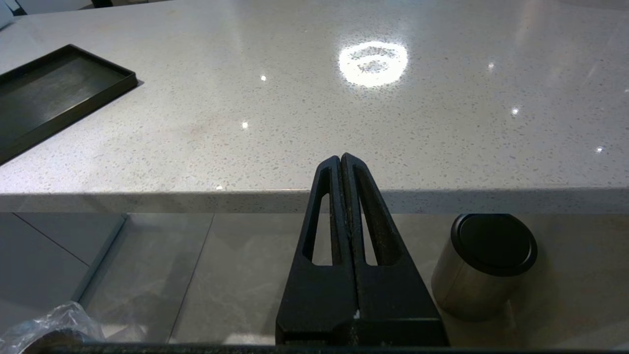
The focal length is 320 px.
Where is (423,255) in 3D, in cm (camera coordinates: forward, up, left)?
(111.6, -27.1, -37.6)

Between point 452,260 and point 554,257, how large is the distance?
0.229 m

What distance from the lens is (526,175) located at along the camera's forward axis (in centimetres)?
28.2

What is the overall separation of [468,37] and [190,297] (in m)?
1.130

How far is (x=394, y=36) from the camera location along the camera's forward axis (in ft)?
1.602

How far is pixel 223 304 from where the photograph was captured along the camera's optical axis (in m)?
1.087

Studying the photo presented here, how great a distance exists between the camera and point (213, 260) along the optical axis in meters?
1.202

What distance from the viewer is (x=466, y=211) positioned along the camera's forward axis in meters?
0.300

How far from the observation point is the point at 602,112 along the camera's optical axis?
1.062 feet

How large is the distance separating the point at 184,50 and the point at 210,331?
2.873 ft

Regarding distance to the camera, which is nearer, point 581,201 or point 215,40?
point 581,201

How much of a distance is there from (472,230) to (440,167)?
0.629 meters

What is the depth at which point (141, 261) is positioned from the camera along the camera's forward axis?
4.051ft

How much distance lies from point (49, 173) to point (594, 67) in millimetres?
661

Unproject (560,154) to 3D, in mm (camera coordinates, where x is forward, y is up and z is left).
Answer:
(294, 24, -228)

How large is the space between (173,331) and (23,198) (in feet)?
2.798

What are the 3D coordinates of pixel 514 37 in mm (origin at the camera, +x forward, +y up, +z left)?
(442, 201, -279)

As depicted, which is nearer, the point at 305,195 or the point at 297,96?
the point at 305,195

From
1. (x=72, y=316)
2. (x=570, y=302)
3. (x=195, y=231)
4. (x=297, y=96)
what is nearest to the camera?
(x=297, y=96)

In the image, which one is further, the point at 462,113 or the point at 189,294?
the point at 189,294

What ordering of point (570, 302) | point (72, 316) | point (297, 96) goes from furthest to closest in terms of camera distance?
point (72, 316), point (570, 302), point (297, 96)

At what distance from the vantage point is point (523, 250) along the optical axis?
30.93 inches

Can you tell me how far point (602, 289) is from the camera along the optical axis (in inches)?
24.20
